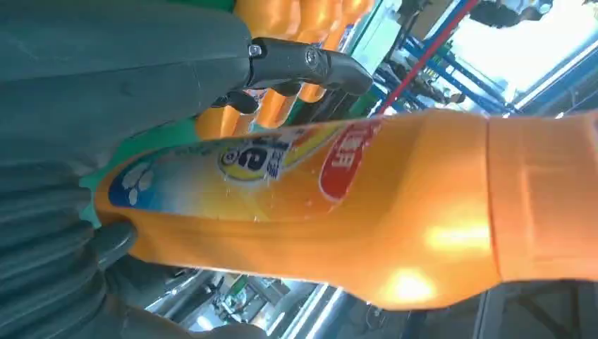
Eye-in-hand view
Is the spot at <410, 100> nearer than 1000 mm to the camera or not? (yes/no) No.
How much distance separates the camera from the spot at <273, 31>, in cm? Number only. 33
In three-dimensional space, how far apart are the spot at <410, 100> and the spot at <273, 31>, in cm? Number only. 261
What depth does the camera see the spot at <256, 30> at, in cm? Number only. 33
